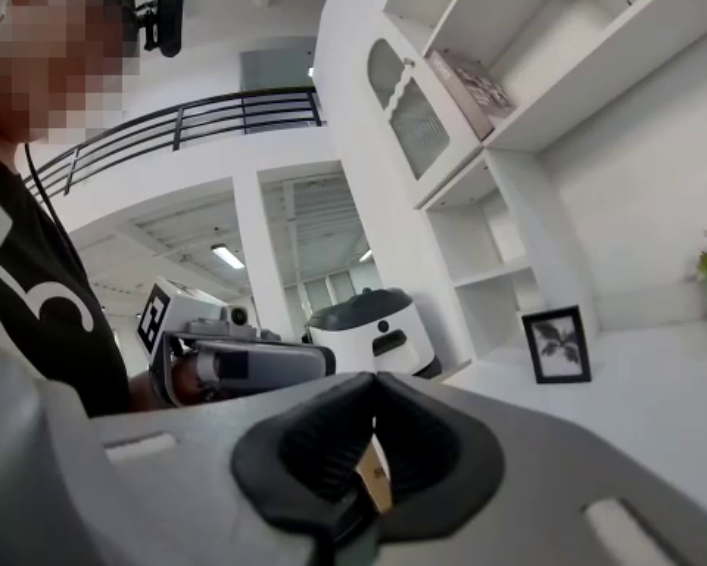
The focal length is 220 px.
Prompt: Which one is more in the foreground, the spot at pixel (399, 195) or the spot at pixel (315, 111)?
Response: The spot at pixel (399, 195).

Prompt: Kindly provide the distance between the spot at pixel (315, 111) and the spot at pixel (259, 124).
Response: 0.66 m.

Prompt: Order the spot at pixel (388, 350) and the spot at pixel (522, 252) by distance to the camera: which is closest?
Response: The spot at pixel (522, 252).

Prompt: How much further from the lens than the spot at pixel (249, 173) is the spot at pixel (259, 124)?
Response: 0.33 m.

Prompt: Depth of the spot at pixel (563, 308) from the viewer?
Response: 0.31 m.

